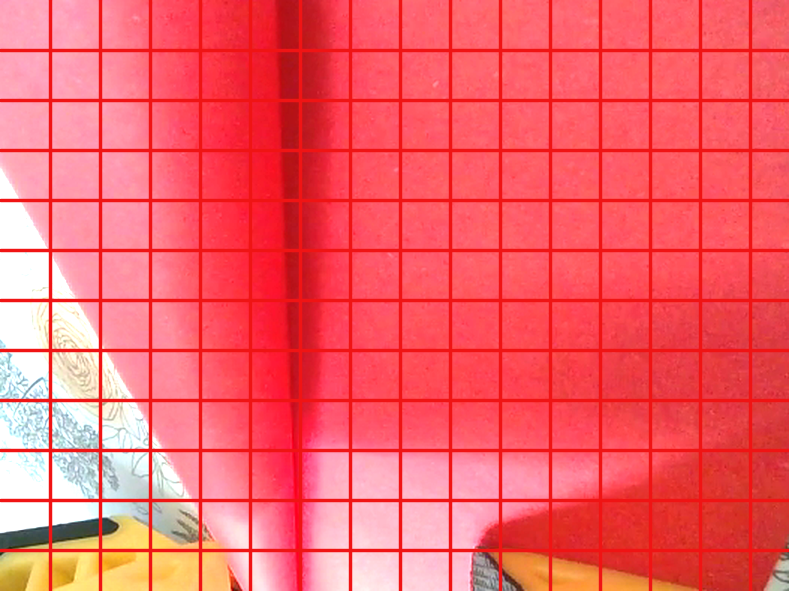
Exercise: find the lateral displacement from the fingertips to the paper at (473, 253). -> For the paper at (473, 253): 1.2 centimeters to the right.
